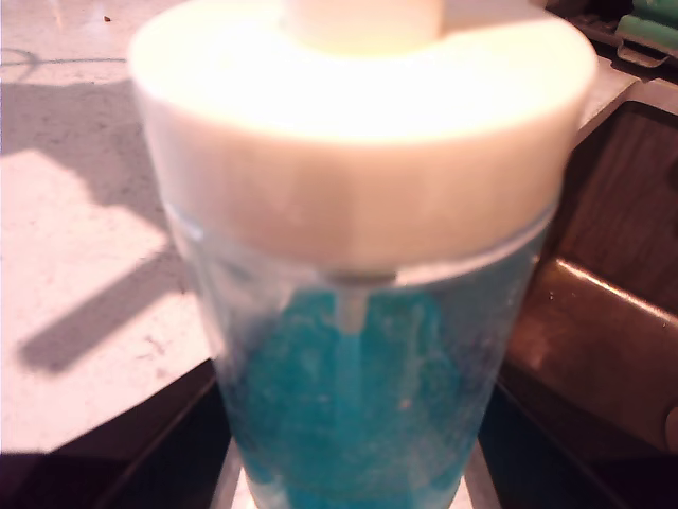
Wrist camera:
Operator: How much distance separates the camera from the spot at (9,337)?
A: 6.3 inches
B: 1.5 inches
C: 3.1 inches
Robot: A
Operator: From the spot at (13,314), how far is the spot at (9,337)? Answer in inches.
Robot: 0.4 inches
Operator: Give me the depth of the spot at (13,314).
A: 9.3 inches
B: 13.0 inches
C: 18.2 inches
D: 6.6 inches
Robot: D
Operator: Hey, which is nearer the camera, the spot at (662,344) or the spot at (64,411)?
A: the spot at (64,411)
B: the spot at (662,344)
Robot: A
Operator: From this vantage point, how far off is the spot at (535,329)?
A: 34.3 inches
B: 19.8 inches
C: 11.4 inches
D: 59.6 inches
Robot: B
